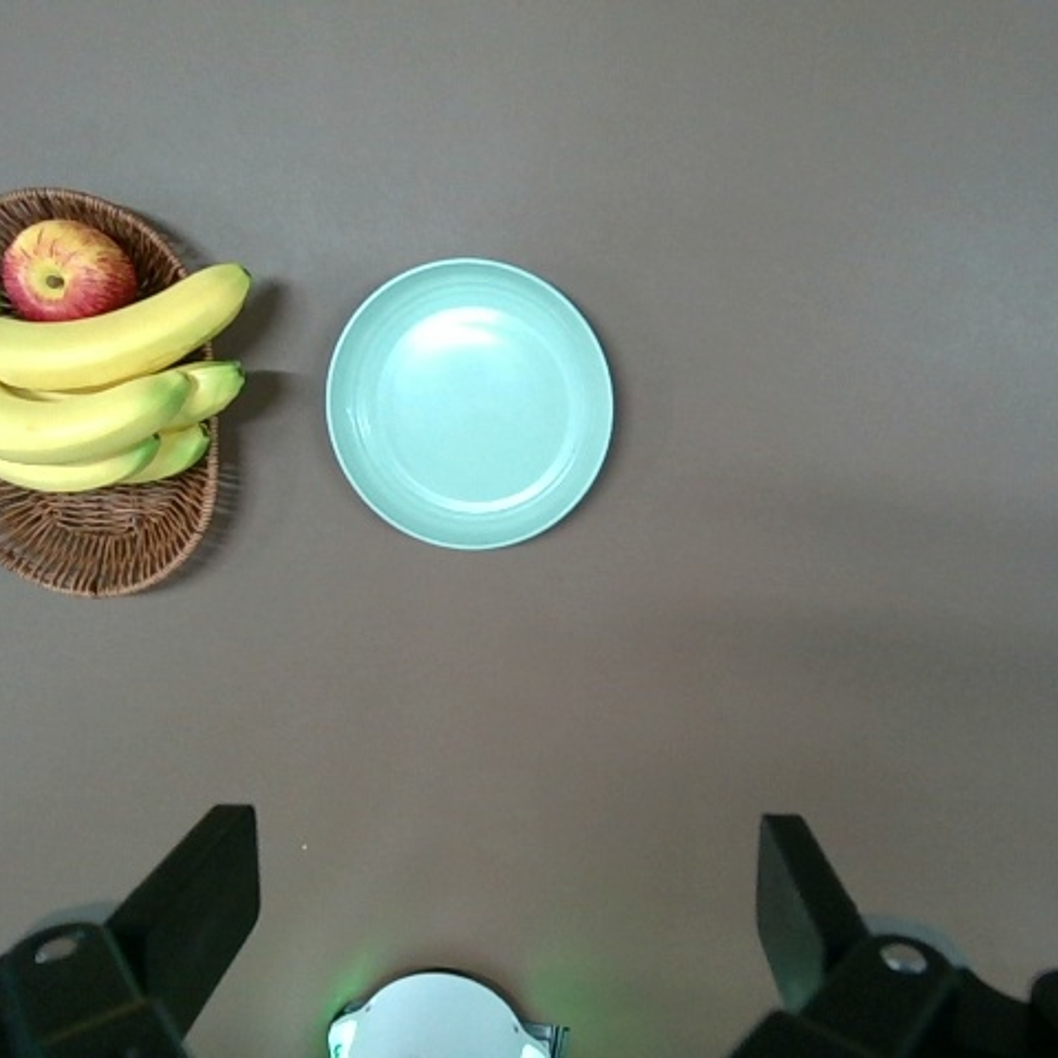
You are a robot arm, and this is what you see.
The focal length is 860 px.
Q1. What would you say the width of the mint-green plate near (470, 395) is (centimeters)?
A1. 19.7 centimeters.

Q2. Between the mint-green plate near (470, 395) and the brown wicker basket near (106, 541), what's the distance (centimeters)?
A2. 29.6 centimeters.

